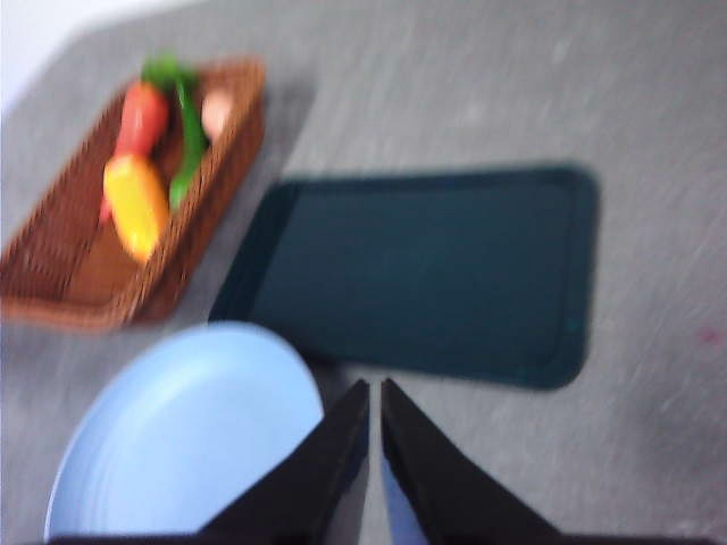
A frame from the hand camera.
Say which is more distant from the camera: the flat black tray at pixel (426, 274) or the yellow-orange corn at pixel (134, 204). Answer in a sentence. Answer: Of the flat black tray at pixel (426, 274) and the yellow-orange corn at pixel (134, 204), the one with the larger depth is the yellow-orange corn.
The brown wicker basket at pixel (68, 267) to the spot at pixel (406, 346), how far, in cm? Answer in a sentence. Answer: The distance from the brown wicker basket at pixel (68, 267) to the spot at pixel (406, 346) is 33.2cm.
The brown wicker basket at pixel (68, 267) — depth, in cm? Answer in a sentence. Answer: The estimated depth of the brown wicker basket at pixel (68, 267) from the camera is 46.4cm.
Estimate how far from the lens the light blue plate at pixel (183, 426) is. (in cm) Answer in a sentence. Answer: The z-distance from the camera to the light blue plate at pixel (183, 426) is 35.8cm.
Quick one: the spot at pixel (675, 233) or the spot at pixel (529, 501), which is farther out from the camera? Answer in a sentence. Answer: Checking the spot at pixel (529, 501) against the spot at pixel (675, 233), the farther from the camera turns out to be the spot at pixel (675, 233).
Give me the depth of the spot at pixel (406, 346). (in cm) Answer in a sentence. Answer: Seen from the camera, the spot at pixel (406, 346) lies at a depth of 32.1cm.
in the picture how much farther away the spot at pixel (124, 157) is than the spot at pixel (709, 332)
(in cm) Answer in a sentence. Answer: The additional distance from the camera to the spot at pixel (124, 157), beyond the spot at pixel (709, 332), is 22.9cm.
